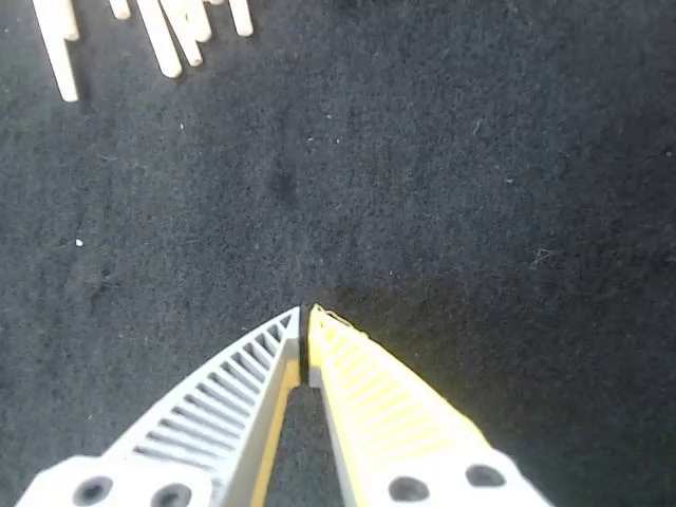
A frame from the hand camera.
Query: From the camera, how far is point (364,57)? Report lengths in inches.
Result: ~6.1 inches
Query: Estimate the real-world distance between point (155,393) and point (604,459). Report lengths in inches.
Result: ~5.5 inches
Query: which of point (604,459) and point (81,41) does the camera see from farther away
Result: Point (81,41)
